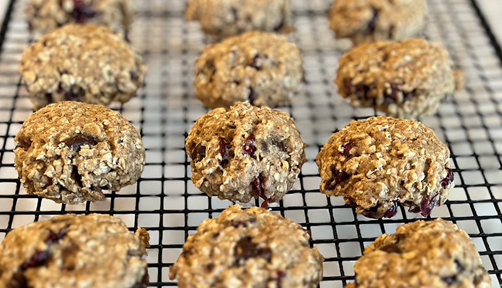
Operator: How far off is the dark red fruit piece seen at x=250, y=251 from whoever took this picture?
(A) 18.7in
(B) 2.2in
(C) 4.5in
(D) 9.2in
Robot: D
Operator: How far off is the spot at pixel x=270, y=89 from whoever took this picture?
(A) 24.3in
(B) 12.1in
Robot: B
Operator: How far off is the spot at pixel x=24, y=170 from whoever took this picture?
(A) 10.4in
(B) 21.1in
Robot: A
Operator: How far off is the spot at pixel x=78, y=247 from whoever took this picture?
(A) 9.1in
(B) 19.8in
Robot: A
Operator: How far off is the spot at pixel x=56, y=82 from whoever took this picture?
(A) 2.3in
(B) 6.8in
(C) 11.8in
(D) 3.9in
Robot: C
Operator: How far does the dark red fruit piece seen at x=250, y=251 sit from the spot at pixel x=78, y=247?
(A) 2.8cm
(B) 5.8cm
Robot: B
